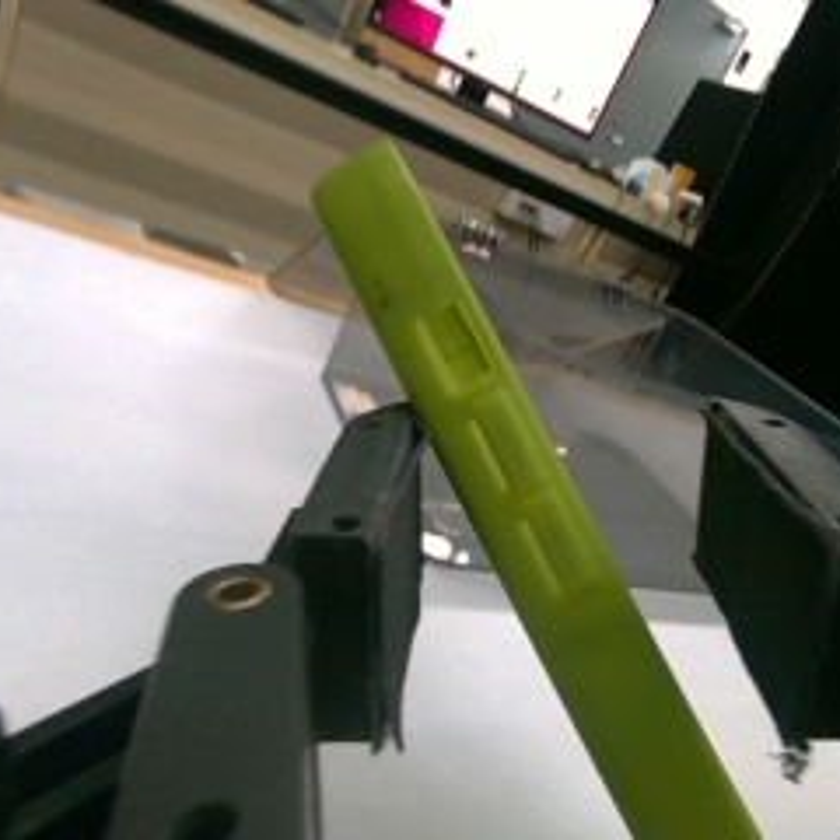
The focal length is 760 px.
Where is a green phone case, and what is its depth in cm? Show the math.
Pixel: (652, 757)
Endpoints: (482, 534), (572, 487)
Size in pixels = sqrt((572 - 482)^2 + (534 - 487)^2) = 102 px
Real size ≈ 1.5 cm
Depth = focal length * real size / size in pixels = 760 * 1.5 / 102 = 11.2 cm
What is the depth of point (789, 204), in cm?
146.7
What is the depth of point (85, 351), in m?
0.316
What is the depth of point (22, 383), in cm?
27.7
